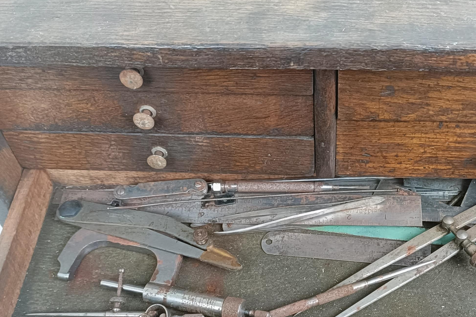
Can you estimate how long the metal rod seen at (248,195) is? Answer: About 208 millimetres
